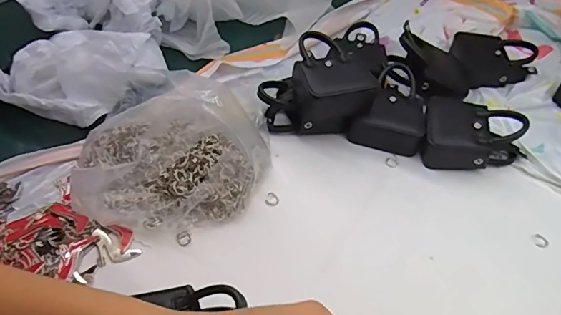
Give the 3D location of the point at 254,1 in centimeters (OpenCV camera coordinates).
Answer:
(-3.6, -21.5, 62.8)

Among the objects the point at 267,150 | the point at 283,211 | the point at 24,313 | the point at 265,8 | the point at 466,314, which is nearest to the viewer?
the point at 24,313

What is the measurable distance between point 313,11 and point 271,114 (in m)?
0.23

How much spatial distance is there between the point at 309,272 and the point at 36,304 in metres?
0.22

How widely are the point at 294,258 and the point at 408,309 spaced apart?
4.03 inches

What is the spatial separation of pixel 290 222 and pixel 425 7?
423mm

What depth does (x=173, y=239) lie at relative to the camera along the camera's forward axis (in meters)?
0.40

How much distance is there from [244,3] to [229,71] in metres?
0.13

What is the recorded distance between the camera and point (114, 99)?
50.4 cm

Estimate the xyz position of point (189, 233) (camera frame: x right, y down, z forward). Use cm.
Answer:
(-7.9, 6.7, 39.9)

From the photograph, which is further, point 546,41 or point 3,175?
point 546,41

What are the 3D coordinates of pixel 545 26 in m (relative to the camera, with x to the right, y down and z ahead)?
(0.386, -0.191, 0.661)

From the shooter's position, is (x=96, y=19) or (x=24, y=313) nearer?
(x=24, y=313)

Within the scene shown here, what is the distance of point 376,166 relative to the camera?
1.553 ft

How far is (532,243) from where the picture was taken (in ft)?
1.36

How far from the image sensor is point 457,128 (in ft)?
1.52

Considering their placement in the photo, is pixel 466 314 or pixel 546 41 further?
pixel 546 41

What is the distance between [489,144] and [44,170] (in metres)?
0.44

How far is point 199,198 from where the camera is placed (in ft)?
1.33

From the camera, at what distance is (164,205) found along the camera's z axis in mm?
405

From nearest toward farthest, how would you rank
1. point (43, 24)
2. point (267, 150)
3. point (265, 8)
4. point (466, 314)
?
point (466, 314) < point (267, 150) < point (43, 24) < point (265, 8)

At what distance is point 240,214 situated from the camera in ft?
1.36

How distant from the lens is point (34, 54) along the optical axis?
1.640 feet
